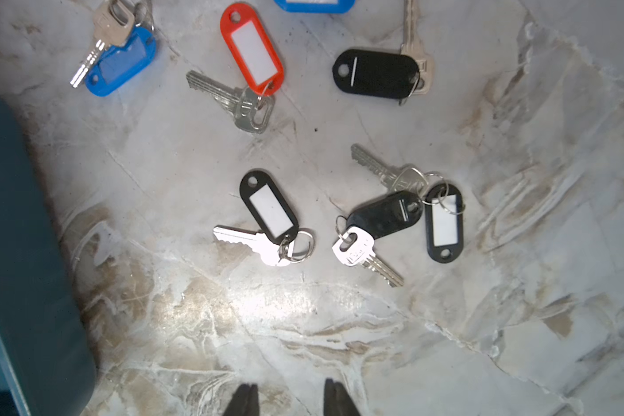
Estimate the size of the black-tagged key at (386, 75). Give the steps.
Physical size ≈ 4.8 cm
Endpoints: (332, 68), (417, 79)
Apparent size = sqrt((417 - 332)^2 + (79 - 68)^2) = 86 px
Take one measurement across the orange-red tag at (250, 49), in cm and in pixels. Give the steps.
Physical size ≈ 2.2 cm
Endpoints: (234, 58), (269, 40)
Apparent size = sqrt((269 - 234)^2 + (58 - 40)^2) = 39 px
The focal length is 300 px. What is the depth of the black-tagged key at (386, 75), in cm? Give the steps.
Depth = focal length * physical size / apparent size = 300 * 4.8 / 86 = 16.7 cm
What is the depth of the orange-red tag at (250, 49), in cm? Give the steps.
Depth = focal length * physical size / apparent size = 300 * 2.2 / 39 = 16.9 cm
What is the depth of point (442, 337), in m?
0.208
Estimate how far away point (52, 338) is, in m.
0.172
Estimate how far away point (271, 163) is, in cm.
18.5
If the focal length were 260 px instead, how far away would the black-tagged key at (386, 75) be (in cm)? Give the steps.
Depth = focal length * physical size / apparent size = 260 * 4.8 / 86 = 14.5 cm
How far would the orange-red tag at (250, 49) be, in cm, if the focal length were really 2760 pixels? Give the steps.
Depth = focal length * physical size / apparent size = 2760 * 2.2 / 39 = 155.7 cm
